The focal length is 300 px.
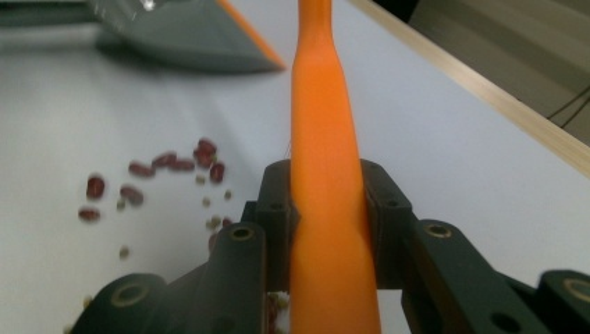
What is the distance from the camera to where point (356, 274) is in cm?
7.3

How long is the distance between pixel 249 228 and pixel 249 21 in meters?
0.352

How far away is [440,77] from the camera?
344mm

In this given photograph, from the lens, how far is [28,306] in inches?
5.24

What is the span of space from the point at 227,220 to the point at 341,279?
0.116 m

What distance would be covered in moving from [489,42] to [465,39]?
0.104 meters

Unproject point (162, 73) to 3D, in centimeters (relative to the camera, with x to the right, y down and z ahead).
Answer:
(-11.7, -8.2, 26.6)

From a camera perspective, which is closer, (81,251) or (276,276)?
(276,276)

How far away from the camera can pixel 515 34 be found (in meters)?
1.164

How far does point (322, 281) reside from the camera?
7.3cm

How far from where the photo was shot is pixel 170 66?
273 millimetres

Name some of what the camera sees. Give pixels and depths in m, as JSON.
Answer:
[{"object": "hand brush", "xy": [324, 173], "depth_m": 0.086}]

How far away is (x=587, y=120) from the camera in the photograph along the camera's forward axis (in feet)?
3.393

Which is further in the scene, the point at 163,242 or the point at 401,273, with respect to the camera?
the point at 163,242

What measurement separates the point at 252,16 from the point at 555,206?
0.366m

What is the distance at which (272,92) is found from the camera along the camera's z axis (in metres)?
0.272

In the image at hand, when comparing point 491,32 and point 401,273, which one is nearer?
point 401,273

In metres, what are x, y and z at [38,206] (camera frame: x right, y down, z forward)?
(-0.141, 0.022, 0.165)
